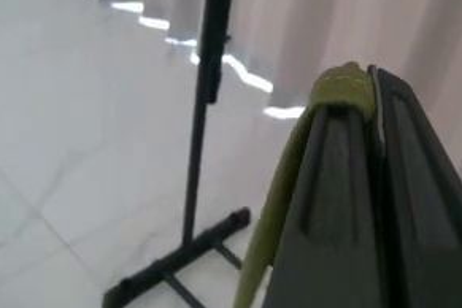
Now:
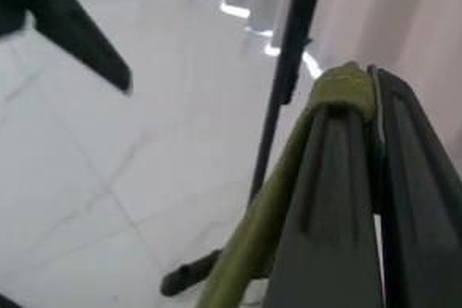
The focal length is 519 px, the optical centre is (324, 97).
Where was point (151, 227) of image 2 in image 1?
[86, 247]
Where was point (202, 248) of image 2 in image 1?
[142, 260]
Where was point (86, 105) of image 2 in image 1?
[4, 131]
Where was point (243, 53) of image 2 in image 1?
[167, 64]
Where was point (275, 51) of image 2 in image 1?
[198, 56]
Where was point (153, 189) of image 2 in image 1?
[85, 208]
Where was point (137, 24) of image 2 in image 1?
[52, 44]
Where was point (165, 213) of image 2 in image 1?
[100, 231]
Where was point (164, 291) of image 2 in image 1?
out of view
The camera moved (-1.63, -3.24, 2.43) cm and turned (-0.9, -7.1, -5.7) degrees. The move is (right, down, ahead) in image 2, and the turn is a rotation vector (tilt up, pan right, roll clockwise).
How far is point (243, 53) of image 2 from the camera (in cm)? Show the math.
Same point in image 1: (167, 64)
Lens distortion: small
Without the rotation = (167, 64) rotated by (0.9, 7.1, 5.7) degrees = (239, 45)
Parallax in y = 45 − 53 = -8 px, too small to triangulate
Estimated depth ≈ 181.8 cm
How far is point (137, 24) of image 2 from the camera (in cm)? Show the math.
Same point in image 1: (52, 44)
Lens distortion: small
Without the rotation = (52, 44) rotated by (0.9, 7.1, 5.7) degrees = (135, 17)
Parallax in y = 17 − 24 = -7 px, too small to triangulate
Estimated depth ≈ 182.1 cm
